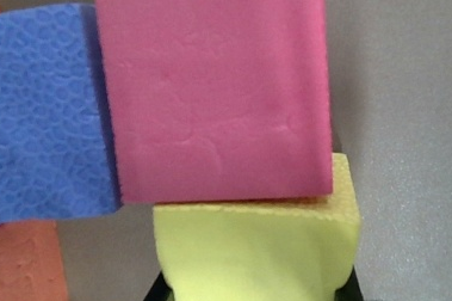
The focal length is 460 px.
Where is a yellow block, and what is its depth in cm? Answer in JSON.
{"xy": [254, 271], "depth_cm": 12.8}
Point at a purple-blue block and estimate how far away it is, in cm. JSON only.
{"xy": [10, 135], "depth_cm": 12.4}
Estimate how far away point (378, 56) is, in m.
0.178
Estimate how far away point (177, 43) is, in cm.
11.9
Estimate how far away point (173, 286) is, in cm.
13.1
